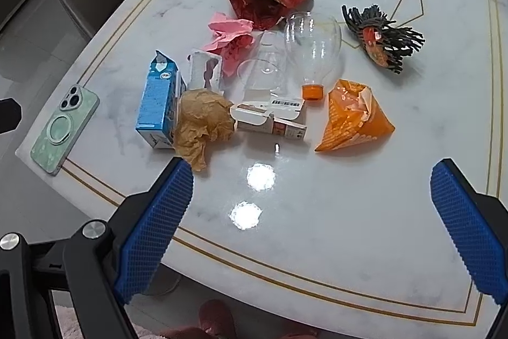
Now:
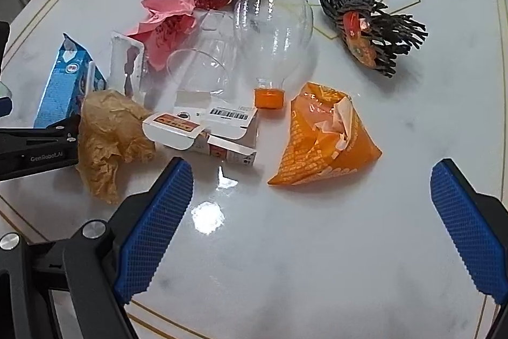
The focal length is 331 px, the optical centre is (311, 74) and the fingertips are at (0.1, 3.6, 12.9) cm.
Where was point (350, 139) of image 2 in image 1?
[371, 114]
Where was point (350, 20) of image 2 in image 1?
[367, 33]
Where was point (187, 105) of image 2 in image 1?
[253, 100]
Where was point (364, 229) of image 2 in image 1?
[384, 182]
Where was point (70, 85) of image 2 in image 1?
[166, 87]
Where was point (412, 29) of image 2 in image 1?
[413, 37]
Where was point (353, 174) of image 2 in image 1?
[375, 141]
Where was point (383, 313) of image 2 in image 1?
[400, 250]
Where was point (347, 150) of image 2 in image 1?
[369, 121]
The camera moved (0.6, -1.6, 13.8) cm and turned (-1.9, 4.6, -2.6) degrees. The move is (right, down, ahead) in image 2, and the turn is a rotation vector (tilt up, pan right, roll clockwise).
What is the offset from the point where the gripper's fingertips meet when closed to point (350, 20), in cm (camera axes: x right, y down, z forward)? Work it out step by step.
Match in image 1: (367, 33)
Lens distortion: small
Corrected for the turn = (367, 33) rotated by (1.9, -4.6, 2.6) degrees = (342, 24)
Shift in x = 342 - 350 = -8 px, too small to triangulate
Estimated depth: about 35.9 cm
Right of the camera = (x - centre x) * depth / focal length = (350 - 311) * 35.9 / 331 = 4.2 cm
Down from the camera = (y - centre y) * depth / focal length = (20 - 74) * 35.9 / 331 = -5.9 cm
Offset = (right, down, depth) - fingertips = (4.2, -5.9, 35.9) - (0.1, 3.6, 12.9) = (4.1, -9.5, 23.0) cm
Between the fingers? no
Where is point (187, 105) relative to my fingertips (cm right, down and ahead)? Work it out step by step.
Match in image 1: (253, 100)
Lens distortion: too large to triangulate
Estimated depth: about 32.8 cm
Right of the camera: about -13.0 cm
Down from the camera: about 3.3 cm
Offset = (right, down, depth) - fingertips = (-13.0, 3.3, 32.8) - (0.1, 3.6, 12.9) = (-13.1, -0.3, 19.9) cm
Between the fingers? no
